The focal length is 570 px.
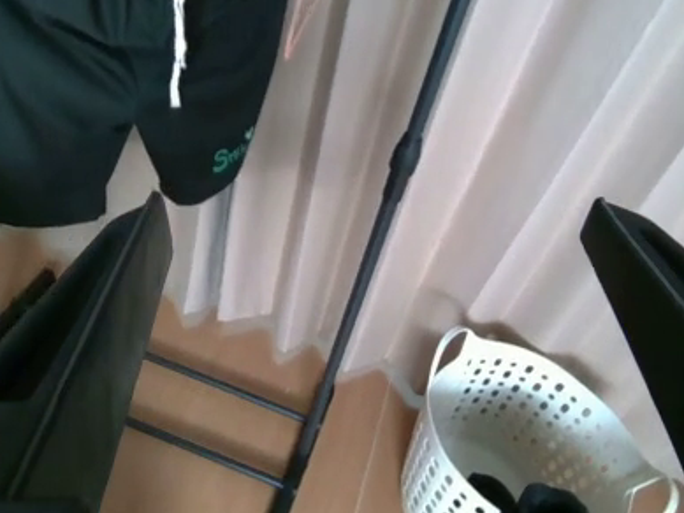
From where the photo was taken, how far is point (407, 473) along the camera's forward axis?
46.05 inches

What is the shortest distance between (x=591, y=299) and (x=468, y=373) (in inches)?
11.36

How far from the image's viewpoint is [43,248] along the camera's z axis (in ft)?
4.849

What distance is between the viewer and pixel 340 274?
50.37 inches

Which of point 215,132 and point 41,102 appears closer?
point 41,102

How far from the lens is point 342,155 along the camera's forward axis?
102.3 centimetres

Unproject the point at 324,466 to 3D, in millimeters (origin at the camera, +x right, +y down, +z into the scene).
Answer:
(-40, 463, 1243)

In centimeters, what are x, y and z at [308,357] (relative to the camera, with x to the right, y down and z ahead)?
(-8.7, 25.9, 144.7)

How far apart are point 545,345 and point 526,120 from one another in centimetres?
52.4

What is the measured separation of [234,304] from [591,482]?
0.874 metres

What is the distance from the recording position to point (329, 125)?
3.168 ft

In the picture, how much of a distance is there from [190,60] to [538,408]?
3.299 ft

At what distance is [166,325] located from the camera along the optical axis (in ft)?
4.623

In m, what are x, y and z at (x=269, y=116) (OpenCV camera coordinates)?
(-0.131, -0.252, 1.006)

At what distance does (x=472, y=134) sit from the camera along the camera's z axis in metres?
0.947

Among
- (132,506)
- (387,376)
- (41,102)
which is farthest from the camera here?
(387,376)

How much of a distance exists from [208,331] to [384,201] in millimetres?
862

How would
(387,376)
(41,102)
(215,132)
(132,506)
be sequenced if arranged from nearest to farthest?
1. (41,102)
2. (215,132)
3. (132,506)
4. (387,376)

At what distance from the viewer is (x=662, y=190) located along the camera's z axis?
0.874m

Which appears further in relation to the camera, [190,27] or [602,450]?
[602,450]

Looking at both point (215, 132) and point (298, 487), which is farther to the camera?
point (298, 487)

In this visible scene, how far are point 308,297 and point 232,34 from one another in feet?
2.275

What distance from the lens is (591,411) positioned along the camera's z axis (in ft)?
3.791
